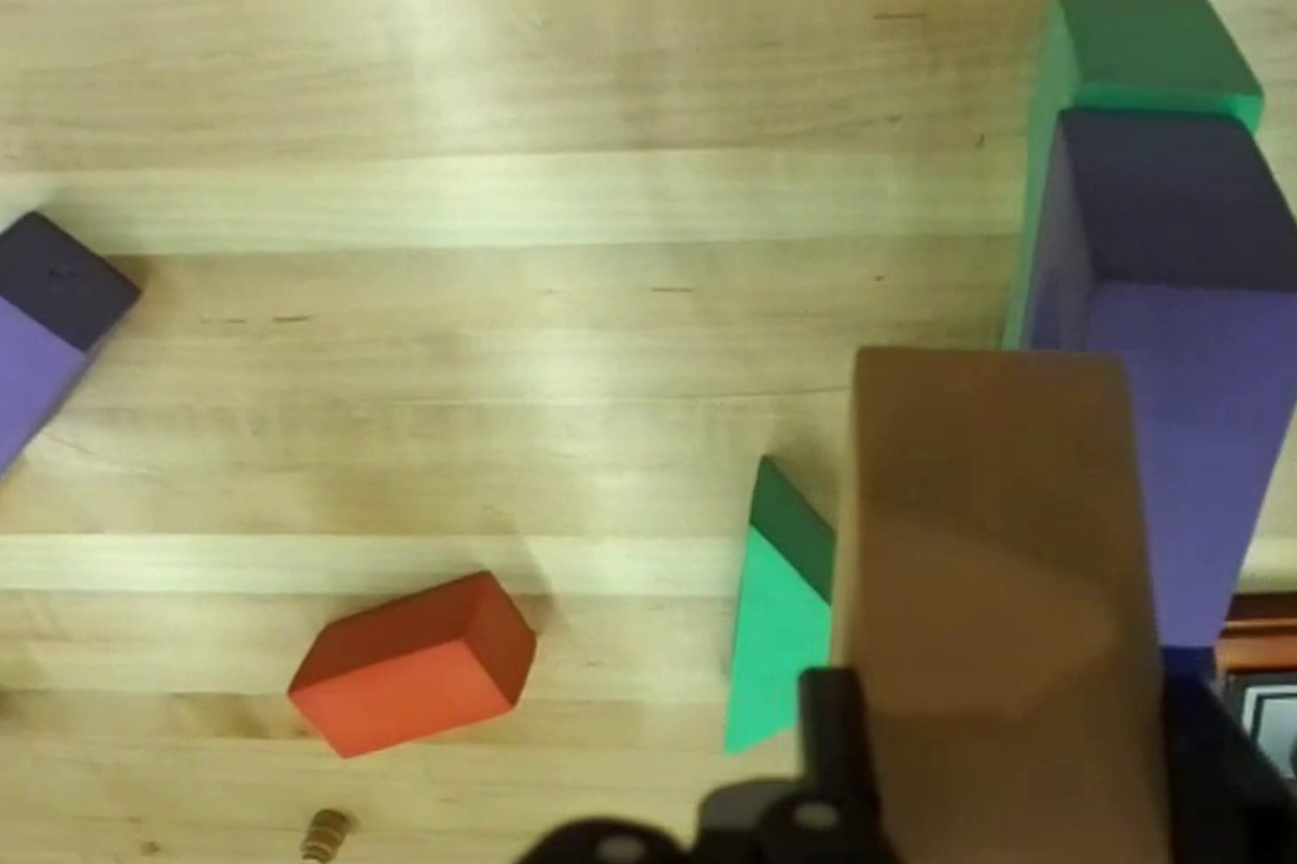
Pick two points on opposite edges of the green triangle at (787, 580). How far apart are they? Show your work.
True size ≈ 8.3 cm
Edge pixels: (772, 736), (796, 492)
Apparent size = √((796 - 772)² + (736 - 492)²) = 245 px
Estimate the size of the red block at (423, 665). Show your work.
True size ≈ 8.5 cm
Edge pixels: (298, 706), (532, 630)
Apparent size = √((532 - 298)² + (706 - 630)²) = 246 px
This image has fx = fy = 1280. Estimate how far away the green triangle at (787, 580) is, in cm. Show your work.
Depth = focal length · true size / apparent size = 1280 · 8.3 / 245 = 43.4 cm
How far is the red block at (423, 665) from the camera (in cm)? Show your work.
Depth = focal length · true size / apparent size = 1280 · 8.5 / 246 = 44.2 cm
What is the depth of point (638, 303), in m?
0.38
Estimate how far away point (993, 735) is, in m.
0.15
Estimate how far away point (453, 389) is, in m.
0.40
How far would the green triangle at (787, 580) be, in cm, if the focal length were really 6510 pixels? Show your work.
Depth = focal length · true size / apparent size = 6510 · 8.3 / 245 = 220.5 cm
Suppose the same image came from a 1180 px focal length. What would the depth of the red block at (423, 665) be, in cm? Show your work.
Depth = focal length · true size / apparent size = 1180 · 8.5 / 246 = 40.8 cm
